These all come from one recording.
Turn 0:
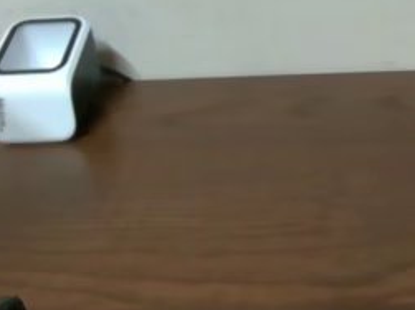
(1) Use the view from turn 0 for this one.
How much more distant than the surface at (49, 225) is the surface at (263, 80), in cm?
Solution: About 17.6 cm.
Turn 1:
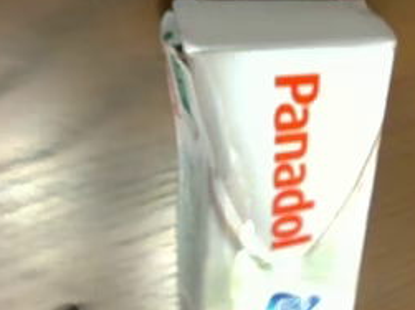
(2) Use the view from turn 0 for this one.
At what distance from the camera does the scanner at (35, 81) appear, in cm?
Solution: Its depth is about 50.6 cm.
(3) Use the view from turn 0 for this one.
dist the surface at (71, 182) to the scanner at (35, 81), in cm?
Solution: About 10.4 cm, straight-line.
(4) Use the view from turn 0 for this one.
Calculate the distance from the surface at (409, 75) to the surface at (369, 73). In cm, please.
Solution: Around 4.4 cm, point to point.
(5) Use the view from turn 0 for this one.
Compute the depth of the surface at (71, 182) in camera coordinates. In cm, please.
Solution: About 46.8 cm from the camera.
